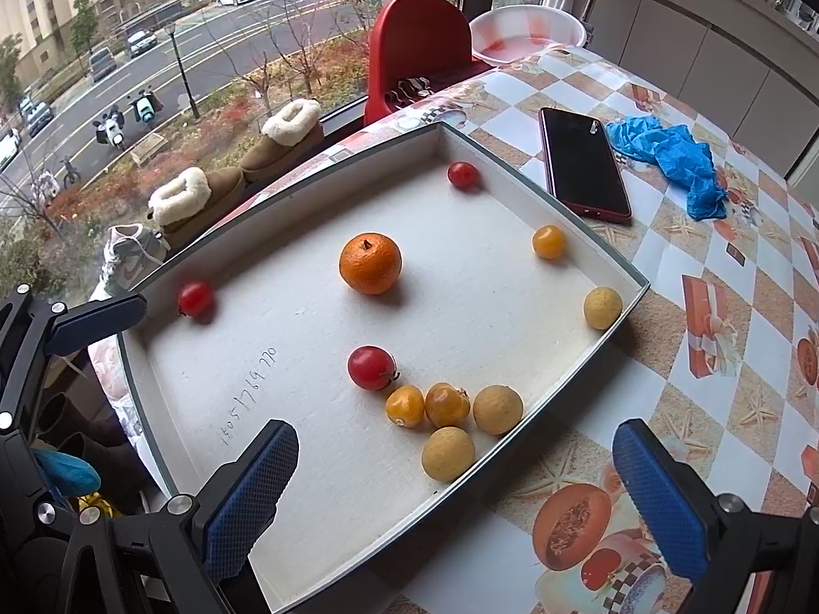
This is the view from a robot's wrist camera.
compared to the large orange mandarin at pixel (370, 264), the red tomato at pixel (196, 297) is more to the left in this shot.
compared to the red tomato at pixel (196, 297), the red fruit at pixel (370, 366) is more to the right in this shot.
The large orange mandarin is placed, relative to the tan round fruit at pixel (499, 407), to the left in this shot.
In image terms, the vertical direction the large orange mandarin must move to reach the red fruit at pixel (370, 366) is down.
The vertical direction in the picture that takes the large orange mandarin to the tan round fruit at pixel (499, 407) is down.
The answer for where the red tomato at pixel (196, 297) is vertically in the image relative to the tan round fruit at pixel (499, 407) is up.
